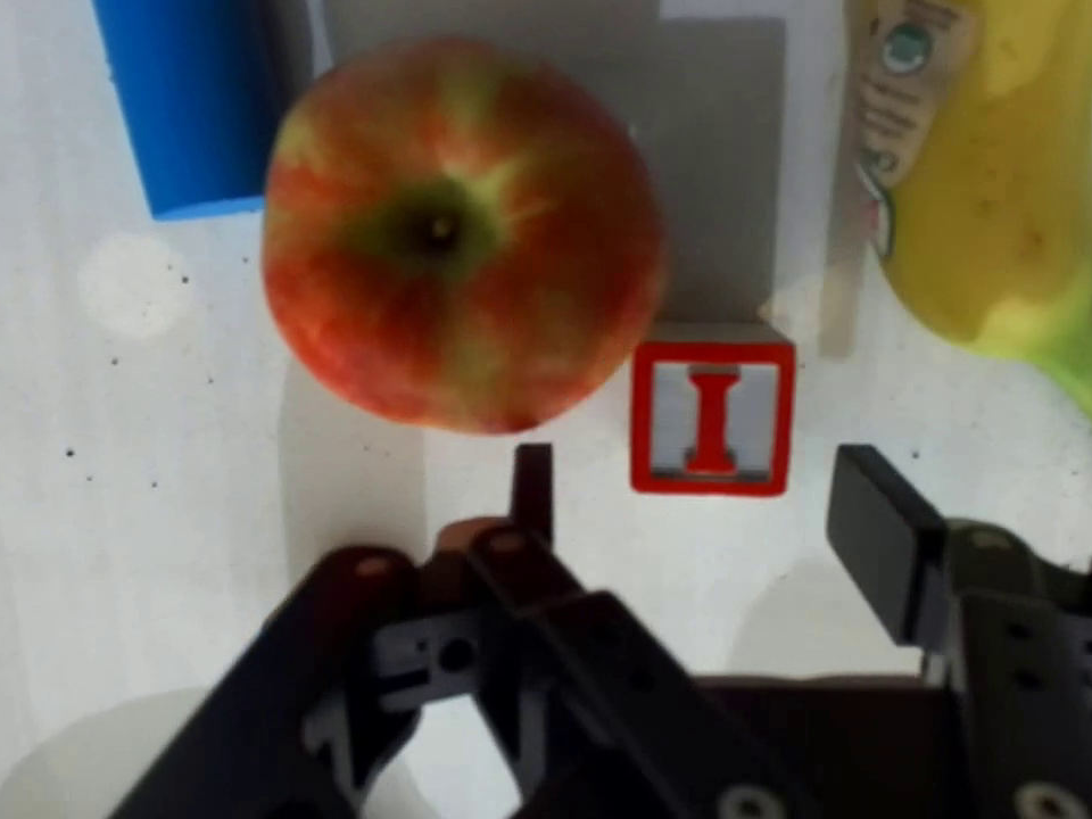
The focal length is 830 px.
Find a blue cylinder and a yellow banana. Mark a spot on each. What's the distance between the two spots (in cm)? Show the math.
Blue cylinder: pixel (185, 102), depth ~ 15.5 cm
Yellow banana: pixel (999, 205), depth ~ 13.9 cm
Gap in the image plane ~ 14.4 cm
Depth gap = 15.5 - 13.9 = 1.6 cm
Total distance = sqrt(gap in the image plane**2 + depth gap**2) = sqrt(14.4**2 + 1.6**2) = 14.5 cm
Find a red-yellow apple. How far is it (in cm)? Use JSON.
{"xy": [464, 240], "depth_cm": 13.0}
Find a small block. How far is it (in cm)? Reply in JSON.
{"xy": [710, 422], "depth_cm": 15.0}
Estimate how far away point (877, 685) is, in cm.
9.7
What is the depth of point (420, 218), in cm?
13.1
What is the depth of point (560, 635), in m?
0.095
